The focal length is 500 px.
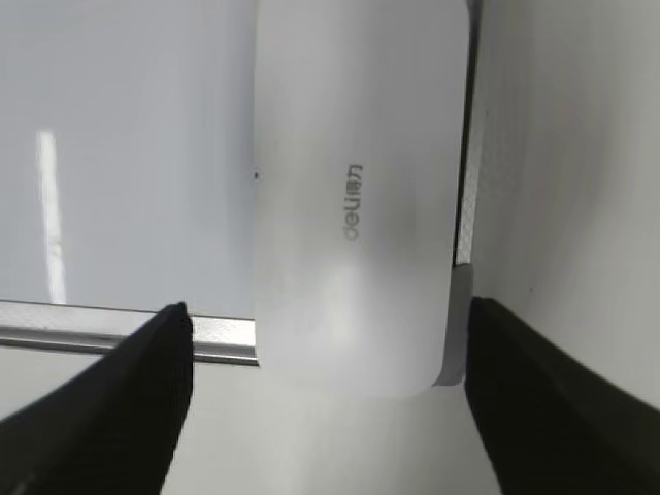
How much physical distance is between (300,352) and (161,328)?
0.071m

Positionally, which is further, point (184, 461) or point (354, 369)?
point (184, 461)

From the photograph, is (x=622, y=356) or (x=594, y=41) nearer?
(x=594, y=41)

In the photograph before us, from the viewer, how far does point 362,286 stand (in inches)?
6.27

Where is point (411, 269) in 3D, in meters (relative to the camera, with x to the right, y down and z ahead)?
(0.025, 0.013, 0.159)

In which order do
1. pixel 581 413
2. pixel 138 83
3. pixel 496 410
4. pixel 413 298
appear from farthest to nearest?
pixel 138 83 > pixel 413 298 > pixel 496 410 > pixel 581 413

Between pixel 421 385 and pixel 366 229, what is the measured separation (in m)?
0.056

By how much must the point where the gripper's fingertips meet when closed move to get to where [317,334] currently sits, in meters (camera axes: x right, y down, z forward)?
(-0.004, 0.009, 0.043)

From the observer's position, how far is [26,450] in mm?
66

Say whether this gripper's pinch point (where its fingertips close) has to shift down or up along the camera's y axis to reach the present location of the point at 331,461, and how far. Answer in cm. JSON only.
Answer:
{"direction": "down", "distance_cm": 7.3}

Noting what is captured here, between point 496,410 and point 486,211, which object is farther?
point 486,211

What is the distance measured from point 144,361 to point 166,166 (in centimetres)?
11.2

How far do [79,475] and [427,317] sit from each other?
0.374ft

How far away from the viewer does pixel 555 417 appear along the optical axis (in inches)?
3.01

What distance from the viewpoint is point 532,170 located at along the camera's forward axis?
0.601ft

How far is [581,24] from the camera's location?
17.2cm

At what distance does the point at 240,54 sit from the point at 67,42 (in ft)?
0.210

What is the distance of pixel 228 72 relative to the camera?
7.14 inches

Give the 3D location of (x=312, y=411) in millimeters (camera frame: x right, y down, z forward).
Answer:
(-8, 76, 210)

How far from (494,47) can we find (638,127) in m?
0.057

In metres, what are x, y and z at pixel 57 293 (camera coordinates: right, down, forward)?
(-0.110, 0.026, 0.204)

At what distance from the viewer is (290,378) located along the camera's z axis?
0.552ft

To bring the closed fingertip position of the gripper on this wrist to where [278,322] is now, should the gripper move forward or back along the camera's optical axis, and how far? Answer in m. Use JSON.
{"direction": "forward", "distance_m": 0.044}

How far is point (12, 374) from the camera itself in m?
0.219

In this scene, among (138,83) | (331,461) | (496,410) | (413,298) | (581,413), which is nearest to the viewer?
(581,413)

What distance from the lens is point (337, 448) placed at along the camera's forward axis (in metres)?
0.213

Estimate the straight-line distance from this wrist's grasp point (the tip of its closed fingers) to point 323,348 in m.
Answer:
0.046
